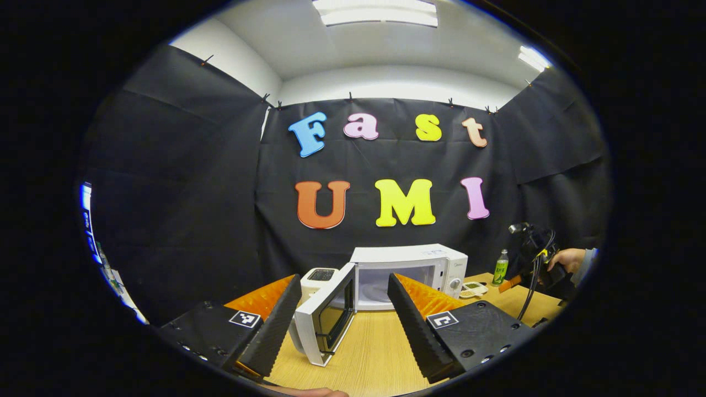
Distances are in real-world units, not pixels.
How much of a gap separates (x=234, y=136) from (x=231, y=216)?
0.538 metres

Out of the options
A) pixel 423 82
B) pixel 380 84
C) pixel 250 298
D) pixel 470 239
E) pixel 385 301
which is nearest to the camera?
pixel 250 298

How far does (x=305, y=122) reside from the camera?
3.617 feet

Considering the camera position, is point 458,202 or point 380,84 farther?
point 380,84

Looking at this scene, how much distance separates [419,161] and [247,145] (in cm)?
107.9

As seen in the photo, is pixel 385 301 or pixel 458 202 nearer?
pixel 385 301

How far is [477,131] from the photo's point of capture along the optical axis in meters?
0.989

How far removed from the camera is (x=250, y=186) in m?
0.928

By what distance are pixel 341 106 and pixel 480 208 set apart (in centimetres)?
124.9

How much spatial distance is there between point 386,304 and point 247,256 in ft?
2.574

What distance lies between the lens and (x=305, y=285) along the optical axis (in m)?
0.499

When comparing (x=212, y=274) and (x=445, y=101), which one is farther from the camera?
(x=445, y=101)

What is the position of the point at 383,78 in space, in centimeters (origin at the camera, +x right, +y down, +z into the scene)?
(38.7, -163.6, 157.1)

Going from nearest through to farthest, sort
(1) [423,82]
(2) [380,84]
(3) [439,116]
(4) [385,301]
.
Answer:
(4) [385,301] → (3) [439,116] → (1) [423,82] → (2) [380,84]

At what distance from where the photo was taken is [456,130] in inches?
40.10

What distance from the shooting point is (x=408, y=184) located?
995 mm

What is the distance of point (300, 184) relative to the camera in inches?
40.26

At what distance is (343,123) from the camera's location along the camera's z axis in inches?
43.26

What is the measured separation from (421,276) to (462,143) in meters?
1.032

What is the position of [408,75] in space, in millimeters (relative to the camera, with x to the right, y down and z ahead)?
(672, -1656, 1469)

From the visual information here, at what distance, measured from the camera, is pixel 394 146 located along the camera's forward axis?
3.432 feet

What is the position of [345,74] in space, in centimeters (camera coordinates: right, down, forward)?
(-7.2, -183.5, 168.9)

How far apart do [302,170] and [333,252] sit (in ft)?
1.946
